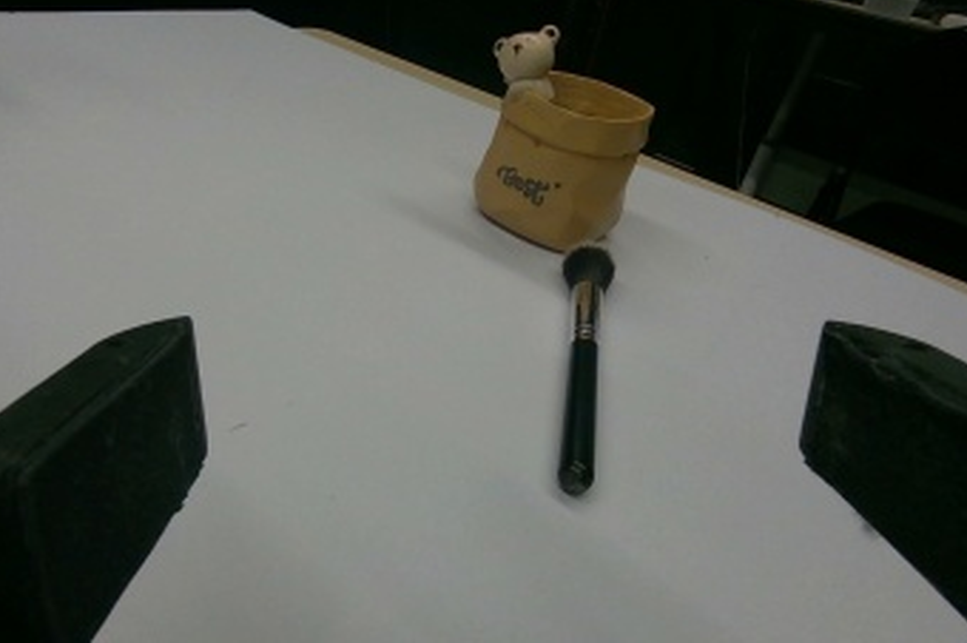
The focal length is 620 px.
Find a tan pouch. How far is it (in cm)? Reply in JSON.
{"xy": [567, 160], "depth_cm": 30.9}
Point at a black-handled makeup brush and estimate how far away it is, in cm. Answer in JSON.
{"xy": [581, 388], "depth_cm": 23.0}
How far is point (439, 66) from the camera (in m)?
1.883
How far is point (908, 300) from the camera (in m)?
0.359
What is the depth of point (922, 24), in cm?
90.9
